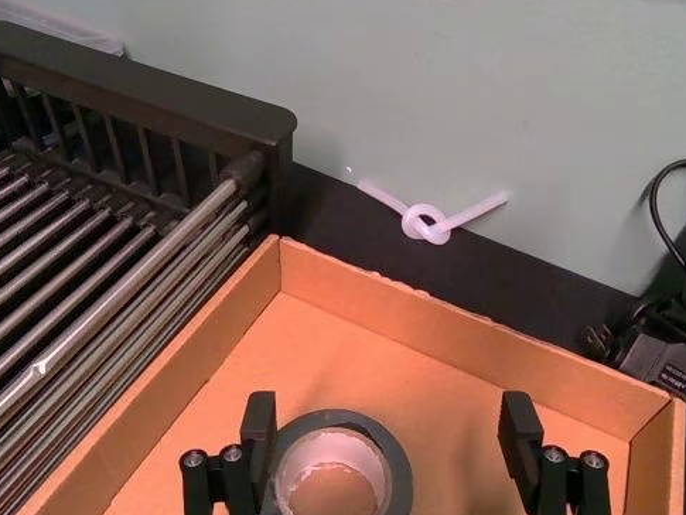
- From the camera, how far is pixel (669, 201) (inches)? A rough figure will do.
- 11 in
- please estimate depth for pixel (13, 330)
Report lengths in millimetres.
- 276 mm
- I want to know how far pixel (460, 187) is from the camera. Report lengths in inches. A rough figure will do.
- 13 in
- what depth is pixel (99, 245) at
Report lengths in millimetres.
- 312 mm
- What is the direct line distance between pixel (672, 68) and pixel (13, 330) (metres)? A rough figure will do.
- 0.33 m
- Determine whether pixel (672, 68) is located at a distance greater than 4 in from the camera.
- Yes
